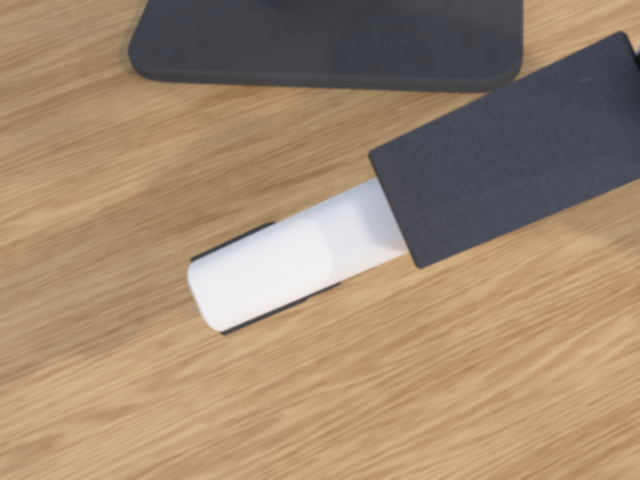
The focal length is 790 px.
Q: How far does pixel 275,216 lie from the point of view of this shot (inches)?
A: 14.8 inches
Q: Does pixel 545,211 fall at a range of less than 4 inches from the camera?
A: no
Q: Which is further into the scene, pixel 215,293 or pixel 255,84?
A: pixel 255,84
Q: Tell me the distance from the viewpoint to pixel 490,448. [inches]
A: 11.7 inches
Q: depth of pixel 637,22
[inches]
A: 17.2 inches
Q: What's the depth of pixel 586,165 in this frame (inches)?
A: 6.5 inches
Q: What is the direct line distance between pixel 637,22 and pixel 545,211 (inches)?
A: 12.6 inches
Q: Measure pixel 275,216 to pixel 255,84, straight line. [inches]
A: 3.6 inches
